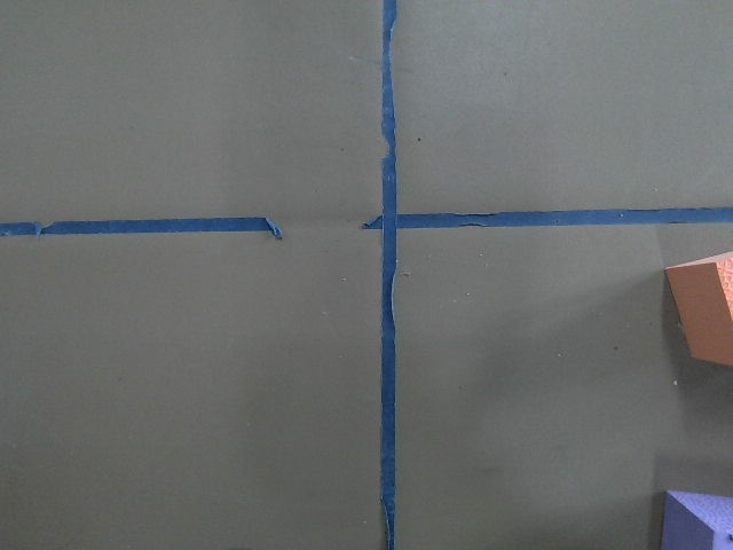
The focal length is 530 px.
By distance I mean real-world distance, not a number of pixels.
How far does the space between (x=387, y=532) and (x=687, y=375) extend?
22.5 cm

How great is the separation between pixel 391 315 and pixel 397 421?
0.07 meters

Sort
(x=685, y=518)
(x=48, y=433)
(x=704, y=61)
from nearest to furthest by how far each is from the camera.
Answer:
1. (x=685, y=518)
2. (x=704, y=61)
3. (x=48, y=433)

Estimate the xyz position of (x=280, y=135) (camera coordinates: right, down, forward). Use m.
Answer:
(-0.063, -0.099, 0.382)

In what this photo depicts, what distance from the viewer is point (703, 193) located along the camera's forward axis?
1.133 ft

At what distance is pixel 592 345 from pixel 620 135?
0.14m

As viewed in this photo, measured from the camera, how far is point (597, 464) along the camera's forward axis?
0.35 m

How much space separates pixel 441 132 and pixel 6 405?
15.08 inches

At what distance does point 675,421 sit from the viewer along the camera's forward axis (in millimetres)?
343

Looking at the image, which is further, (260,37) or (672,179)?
(260,37)

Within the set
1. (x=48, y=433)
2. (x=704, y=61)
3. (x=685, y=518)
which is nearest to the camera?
(x=685, y=518)

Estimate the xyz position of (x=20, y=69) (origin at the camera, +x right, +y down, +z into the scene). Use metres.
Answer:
(-0.270, -0.158, 0.409)

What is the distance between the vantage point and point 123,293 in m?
0.39

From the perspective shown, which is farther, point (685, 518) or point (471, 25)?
point (471, 25)

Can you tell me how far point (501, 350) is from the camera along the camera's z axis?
1.174 feet

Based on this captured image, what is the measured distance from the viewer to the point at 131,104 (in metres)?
0.40

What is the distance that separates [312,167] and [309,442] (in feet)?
0.64

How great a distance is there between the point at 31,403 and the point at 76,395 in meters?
0.04

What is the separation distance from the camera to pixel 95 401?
393mm

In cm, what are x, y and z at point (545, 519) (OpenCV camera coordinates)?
(11.8, 16.3, 35.1)

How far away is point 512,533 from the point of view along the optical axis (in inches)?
13.90

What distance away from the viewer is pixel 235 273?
0.38m

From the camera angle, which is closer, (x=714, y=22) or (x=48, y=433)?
(x=714, y=22)
